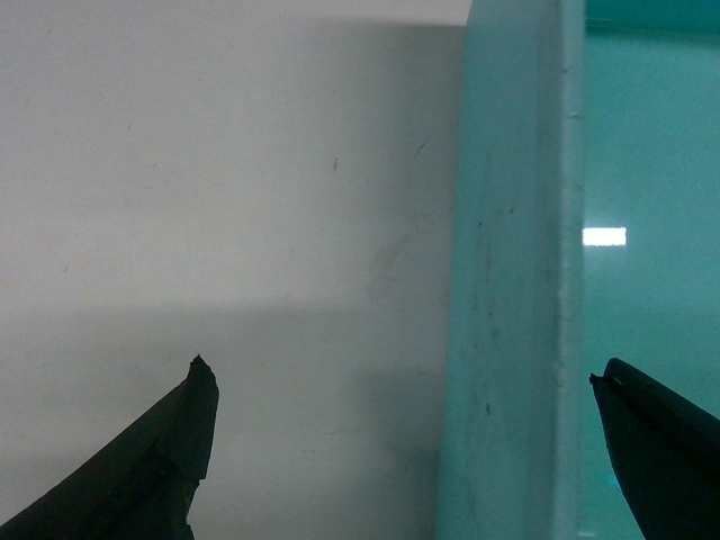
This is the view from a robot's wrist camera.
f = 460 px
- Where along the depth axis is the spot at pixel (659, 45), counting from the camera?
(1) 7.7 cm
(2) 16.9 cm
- 2
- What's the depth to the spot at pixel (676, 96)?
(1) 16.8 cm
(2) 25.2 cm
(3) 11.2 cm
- 1
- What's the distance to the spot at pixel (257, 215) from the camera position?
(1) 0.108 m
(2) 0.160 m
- 2
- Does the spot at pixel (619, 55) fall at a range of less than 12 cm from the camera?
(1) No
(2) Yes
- 1
